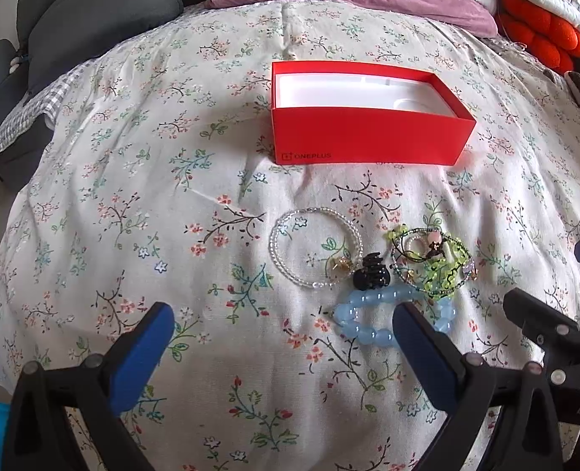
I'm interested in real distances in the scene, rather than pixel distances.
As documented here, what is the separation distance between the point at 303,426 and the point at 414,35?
0.553 m

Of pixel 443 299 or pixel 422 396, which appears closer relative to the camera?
pixel 422 396

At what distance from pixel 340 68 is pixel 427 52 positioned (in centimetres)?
25.1

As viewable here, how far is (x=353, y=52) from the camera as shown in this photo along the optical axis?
1.007ft

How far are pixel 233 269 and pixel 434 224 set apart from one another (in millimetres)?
158

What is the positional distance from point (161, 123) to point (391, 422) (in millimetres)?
350

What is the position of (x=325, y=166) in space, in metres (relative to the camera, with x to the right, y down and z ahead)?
(0.030, -0.058, 0.211)

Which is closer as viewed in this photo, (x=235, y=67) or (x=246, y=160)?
(x=246, y=160)

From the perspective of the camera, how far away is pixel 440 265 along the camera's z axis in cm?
16.4

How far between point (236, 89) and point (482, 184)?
11.42 inches

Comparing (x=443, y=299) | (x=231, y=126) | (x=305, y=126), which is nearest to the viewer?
(x=443, y=299)

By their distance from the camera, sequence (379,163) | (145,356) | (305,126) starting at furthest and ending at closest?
(379,163), (305,126), (145,356)

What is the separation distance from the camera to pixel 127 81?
0.351 meters

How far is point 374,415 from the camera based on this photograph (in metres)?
0.121

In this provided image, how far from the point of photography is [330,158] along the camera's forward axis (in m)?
0.211

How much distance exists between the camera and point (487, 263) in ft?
0.542

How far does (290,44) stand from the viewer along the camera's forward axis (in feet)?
1.031

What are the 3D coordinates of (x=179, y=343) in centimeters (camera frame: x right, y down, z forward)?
(-7.0, 7.0, 14.6)

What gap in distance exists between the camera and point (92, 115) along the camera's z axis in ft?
1.060

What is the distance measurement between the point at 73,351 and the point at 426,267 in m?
0.285

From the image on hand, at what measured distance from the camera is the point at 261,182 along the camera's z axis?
0.655ft

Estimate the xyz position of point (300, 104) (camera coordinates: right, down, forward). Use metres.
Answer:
(0.010, -0.112, 0.201)

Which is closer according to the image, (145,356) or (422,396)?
(145,356)
